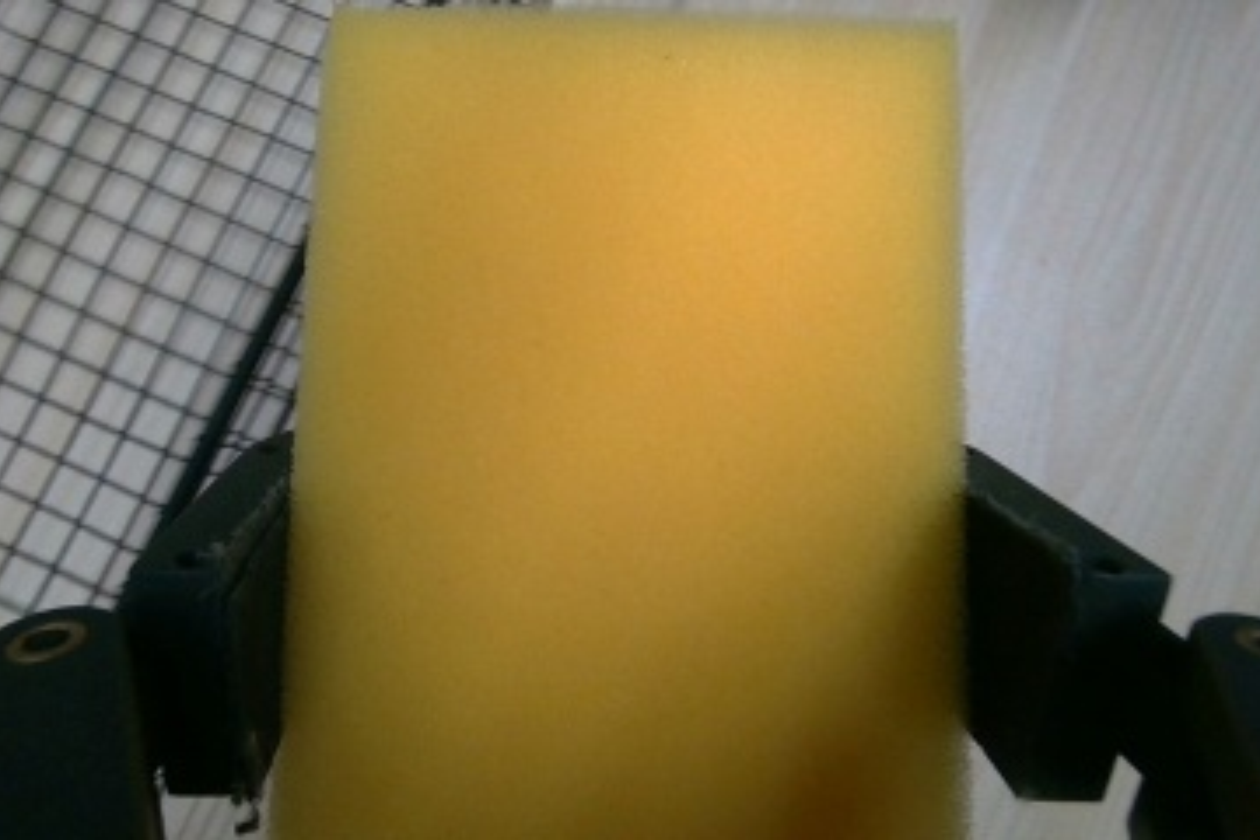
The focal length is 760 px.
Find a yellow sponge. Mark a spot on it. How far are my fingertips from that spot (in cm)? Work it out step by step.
Where the fingertips would meet: at (600, 470), depth ~ 11.4 cm
Yellow sponge: at (624, 596), depth ~ 7.3 cm
Forward = object depth - fingertip depth = 7.3 - 11.4 = -4.1 cm
Right of the fingertips ~ -0.1 cm
Down from the fingertips ~ 1.0 cm
Straight-line distance = sqrt(forward**2 + right**2 + down**2) = sqrt((-4.1)**2 + (-0.1)**2 + 1.0**2) = 4.2 cm
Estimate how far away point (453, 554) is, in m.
0.073
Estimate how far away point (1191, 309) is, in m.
0.207
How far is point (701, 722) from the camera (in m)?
0.073
